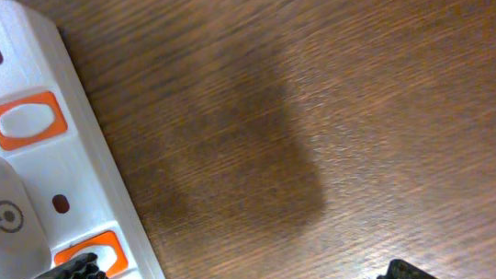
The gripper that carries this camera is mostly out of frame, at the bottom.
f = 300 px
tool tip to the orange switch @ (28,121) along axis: 0.027 meters.
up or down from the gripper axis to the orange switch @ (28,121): Up.
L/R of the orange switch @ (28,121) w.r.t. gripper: Left.
